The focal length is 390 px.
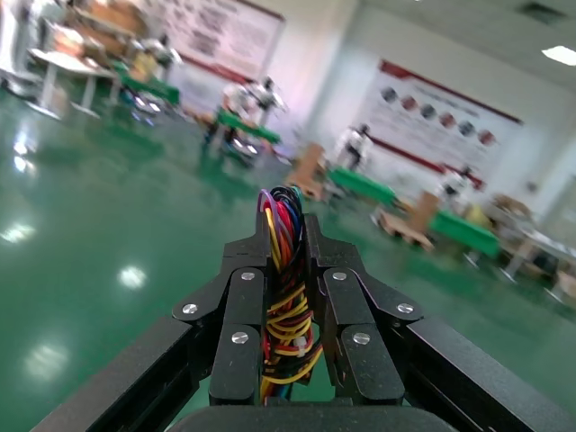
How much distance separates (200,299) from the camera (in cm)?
10.3

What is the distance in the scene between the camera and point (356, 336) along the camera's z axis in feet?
0.291

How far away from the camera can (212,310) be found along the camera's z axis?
98 millimetres

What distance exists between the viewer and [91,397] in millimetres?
70

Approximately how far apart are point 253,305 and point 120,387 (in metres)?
0.037

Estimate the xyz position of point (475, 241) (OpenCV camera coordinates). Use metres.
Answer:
(1.965, 0.272, 4.257)

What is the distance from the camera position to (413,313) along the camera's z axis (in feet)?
0.325

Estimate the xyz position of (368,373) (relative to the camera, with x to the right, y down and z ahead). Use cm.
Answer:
(1.6, 3.1, 7.9)

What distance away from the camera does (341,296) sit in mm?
103

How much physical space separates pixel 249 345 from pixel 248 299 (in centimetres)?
1.8

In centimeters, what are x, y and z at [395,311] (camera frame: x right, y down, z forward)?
(2.7, 2.4, 9.9)

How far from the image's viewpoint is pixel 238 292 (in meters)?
0.104

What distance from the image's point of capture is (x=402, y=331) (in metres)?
0.096

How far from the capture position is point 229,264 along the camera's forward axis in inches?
4.75
